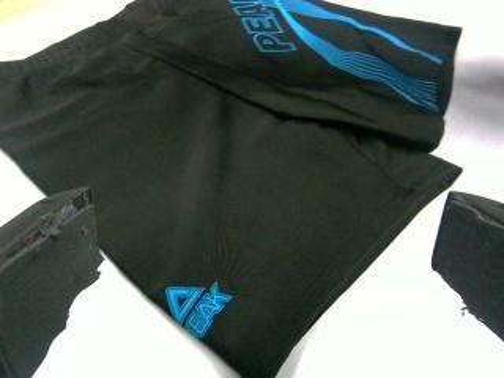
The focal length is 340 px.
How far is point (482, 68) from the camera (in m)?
0.340
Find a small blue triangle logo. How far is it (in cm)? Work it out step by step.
Location: (183, 295)
Endpoints: (168, 290), (193, 306)
Size in pixels = √((193 − 168)² + (306 − 290)²) = 30 px
True size ≈ 1.6 cm
Distance = focal length × true size / size in pixels = 340 × 1.6 / 30 = 18.1 cm
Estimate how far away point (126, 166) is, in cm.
23.2
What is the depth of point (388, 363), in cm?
16.7
